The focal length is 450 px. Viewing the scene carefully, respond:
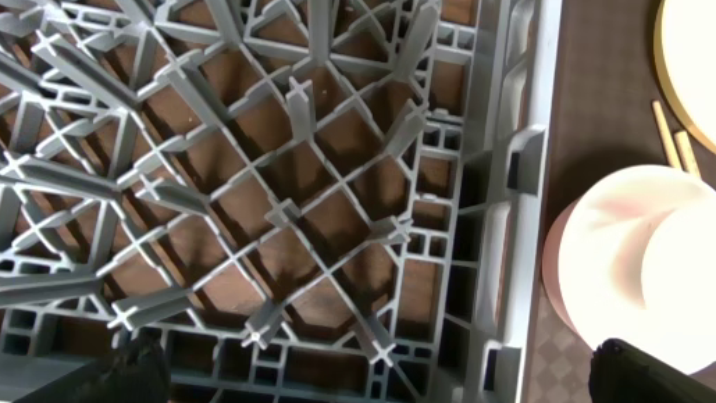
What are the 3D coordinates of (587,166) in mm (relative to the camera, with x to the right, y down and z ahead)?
(156, -24, 300)

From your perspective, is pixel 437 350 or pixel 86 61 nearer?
pixel 86 61

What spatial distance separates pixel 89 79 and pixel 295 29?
12.2cm

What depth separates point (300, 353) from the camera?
0.272m

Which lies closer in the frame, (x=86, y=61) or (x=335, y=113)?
(x=86, y=61)

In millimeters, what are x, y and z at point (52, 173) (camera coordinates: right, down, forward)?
(-137, -13, 206)

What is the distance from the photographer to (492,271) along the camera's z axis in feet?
0.719

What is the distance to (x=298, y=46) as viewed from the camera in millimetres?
284

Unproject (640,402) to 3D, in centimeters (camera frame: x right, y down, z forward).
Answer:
(4.9, 3.5, 7.5)

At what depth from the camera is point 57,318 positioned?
0.263m

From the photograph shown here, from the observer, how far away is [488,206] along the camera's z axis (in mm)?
232

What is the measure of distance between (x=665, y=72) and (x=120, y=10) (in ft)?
1.171

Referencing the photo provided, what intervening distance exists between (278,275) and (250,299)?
0.071ft

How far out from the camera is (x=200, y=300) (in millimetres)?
273

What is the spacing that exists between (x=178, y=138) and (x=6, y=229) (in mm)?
111

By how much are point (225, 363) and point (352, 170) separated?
13.8 centimetres

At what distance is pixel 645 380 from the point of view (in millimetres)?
74

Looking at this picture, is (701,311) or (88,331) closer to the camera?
(701,311)

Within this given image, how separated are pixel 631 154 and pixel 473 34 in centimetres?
13.8

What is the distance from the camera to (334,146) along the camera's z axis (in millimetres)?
285

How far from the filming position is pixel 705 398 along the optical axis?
6.4cm
